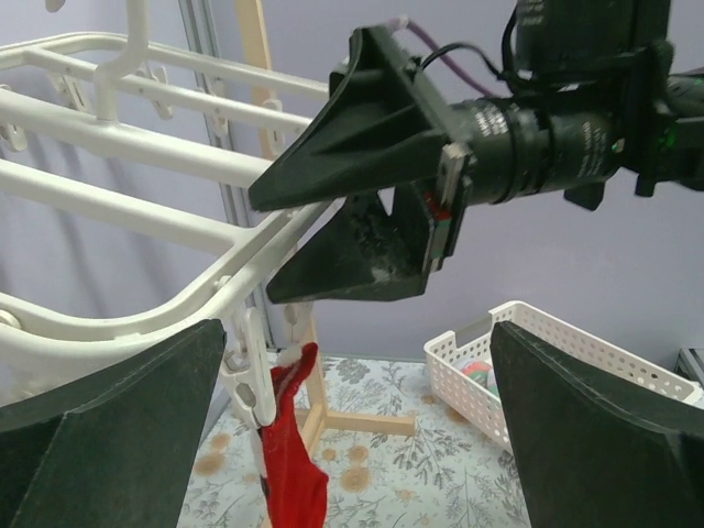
What distance separates pixel 66,507 from the camera? (in centimetres) Digits only. Answer: 7.2
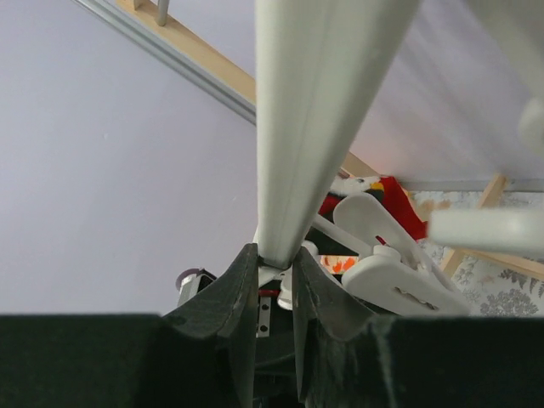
What distance separates pixel 420,149 from the camera? (in centimetres) Digits only. Answer: 66.1
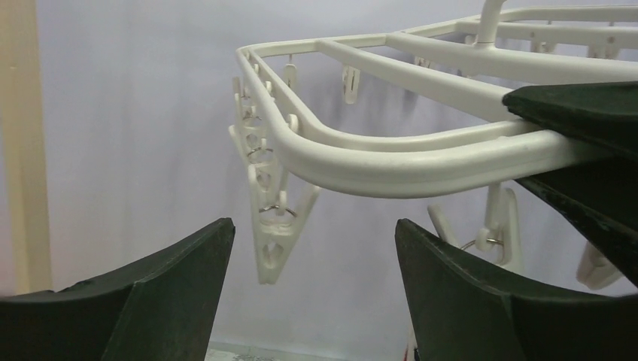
What distance separates pixel 109,50 from the camera? (in centimetres) Digits only. Answer: 42.0
